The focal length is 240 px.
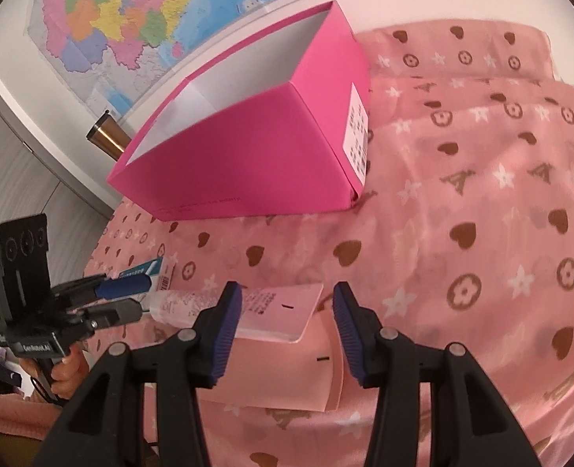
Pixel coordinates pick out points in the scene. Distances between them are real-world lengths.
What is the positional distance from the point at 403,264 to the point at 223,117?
0.132 m

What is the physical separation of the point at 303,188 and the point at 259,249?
0.210ft

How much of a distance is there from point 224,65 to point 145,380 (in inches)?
15.92

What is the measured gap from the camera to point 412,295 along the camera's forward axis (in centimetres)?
11.9

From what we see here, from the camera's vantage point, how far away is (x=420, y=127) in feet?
0.563

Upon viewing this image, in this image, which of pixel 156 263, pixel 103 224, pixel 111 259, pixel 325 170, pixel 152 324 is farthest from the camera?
pixel 103 224

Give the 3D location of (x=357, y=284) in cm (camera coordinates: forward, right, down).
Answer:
(14.1, 4.3, 3.1)

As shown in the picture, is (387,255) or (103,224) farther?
(103,224)

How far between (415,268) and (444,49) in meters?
0.284

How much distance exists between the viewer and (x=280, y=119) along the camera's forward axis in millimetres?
113

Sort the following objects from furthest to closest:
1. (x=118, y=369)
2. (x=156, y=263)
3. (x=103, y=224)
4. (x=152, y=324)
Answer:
(x=103, y=224) > (x=156, y=263) > (x=152, y=324) > (x=118, y=369)

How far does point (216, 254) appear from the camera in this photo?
22.1 cm

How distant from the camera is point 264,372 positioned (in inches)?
4.91

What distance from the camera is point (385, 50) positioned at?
227 mm

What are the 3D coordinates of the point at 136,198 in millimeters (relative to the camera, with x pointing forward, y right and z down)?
(270, -196, -44)

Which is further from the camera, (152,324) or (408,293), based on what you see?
(152,324)

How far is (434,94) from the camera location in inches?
7.45

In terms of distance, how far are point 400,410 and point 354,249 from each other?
0.379ft

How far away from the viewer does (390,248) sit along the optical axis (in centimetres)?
14.0

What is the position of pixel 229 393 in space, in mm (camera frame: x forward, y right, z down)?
(125, -36, 100)

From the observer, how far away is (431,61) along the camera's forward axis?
20.8 cm

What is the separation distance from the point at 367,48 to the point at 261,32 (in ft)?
0.479

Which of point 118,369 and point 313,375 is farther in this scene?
point 313,375
